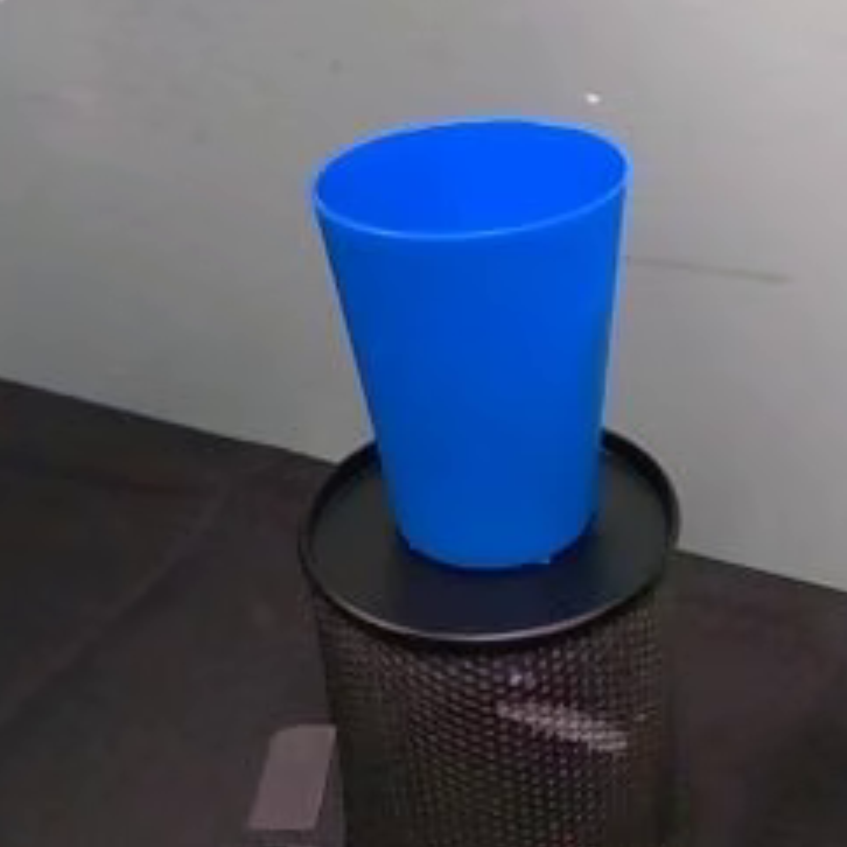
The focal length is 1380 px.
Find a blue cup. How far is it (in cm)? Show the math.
Position in the image: (463, 432)
Opposite edges: (472, 120), (472, 568)
Apparent size = 568 − 120 = 448 px
True size ≈ 9.6 cm
Distance from the camera = focal length × true size / apparent size = 1380 × 9.6 / 448 = 29.6 cm
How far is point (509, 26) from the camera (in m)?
0.73
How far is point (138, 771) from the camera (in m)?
0.37
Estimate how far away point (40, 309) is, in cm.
100.3
